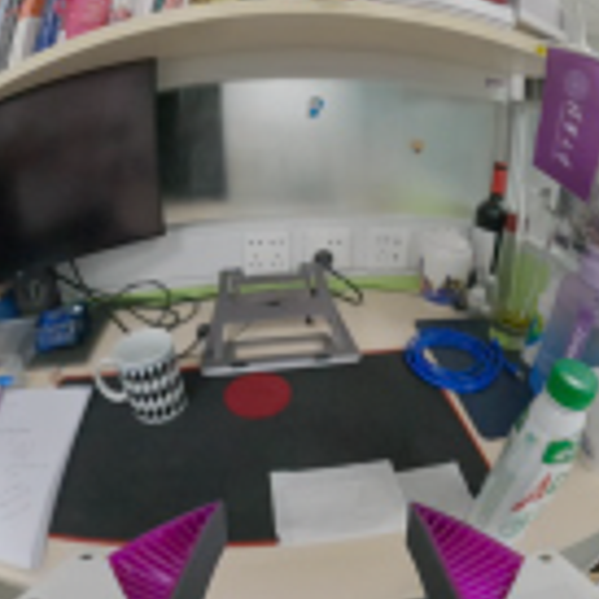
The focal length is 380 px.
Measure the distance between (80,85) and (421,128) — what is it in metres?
0.601

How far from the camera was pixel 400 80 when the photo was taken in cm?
60.0

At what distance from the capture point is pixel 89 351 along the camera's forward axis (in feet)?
1.886

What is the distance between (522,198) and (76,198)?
722 millimetres

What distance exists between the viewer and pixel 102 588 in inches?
2.60

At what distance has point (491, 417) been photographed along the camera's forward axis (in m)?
0.433

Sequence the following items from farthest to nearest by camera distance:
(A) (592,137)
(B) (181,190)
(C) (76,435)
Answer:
(B) (181,190) > (C) (76,435) > (A) (592,137)

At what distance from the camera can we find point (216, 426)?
0.440 m

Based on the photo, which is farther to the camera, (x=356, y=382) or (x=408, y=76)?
(x=408, y=76)

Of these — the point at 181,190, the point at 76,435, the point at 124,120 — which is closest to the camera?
the point at 76,435

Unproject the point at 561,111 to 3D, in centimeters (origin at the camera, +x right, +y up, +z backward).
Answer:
(33.5, 26.7, -36.2)

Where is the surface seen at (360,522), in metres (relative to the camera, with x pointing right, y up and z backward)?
(0.058, -0.211, -0.317)

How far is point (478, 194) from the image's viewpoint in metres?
0.713

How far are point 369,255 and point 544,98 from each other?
1.457ft

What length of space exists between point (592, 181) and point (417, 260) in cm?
41.9

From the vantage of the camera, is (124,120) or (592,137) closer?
(592,137)

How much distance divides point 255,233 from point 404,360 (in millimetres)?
343

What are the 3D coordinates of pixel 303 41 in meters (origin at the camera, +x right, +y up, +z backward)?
(0.002, 0.424, -0.512)

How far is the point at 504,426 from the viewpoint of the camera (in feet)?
1.370

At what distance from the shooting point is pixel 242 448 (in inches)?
16.07

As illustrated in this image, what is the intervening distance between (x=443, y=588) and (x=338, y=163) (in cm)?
68.0

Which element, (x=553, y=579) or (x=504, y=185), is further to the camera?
(x=504, y=185)

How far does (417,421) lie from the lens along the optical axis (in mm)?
438
